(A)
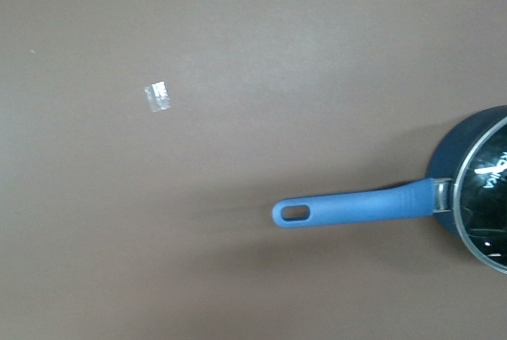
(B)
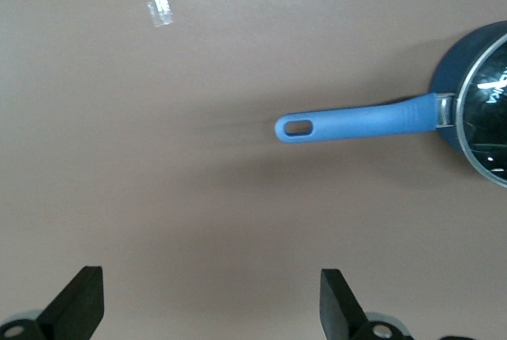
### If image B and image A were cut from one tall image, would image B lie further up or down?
down

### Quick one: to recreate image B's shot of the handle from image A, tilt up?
no

